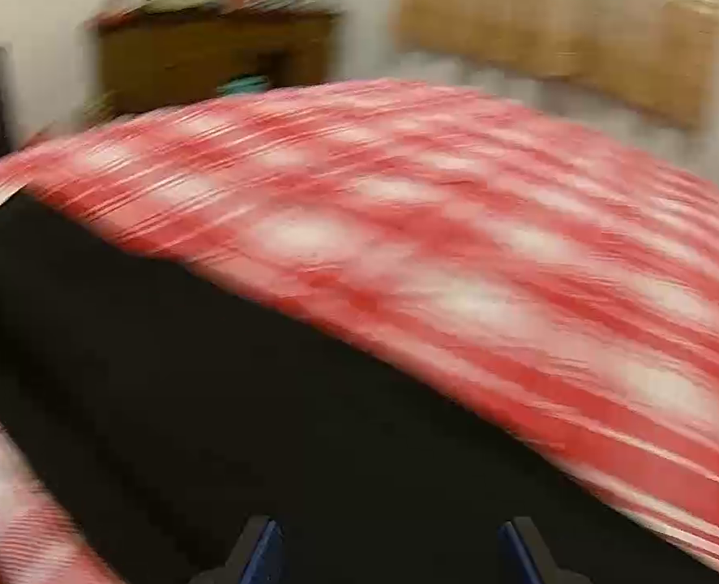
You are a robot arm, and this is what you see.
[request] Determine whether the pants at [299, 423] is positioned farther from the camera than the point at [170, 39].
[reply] nope
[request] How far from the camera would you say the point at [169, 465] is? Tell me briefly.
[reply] About 21.6 cm.
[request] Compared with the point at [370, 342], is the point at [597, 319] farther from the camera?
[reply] yep
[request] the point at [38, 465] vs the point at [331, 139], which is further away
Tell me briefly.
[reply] The point at [331, 139] is further.
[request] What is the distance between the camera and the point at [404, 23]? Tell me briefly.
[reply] 221.9 cm or so.
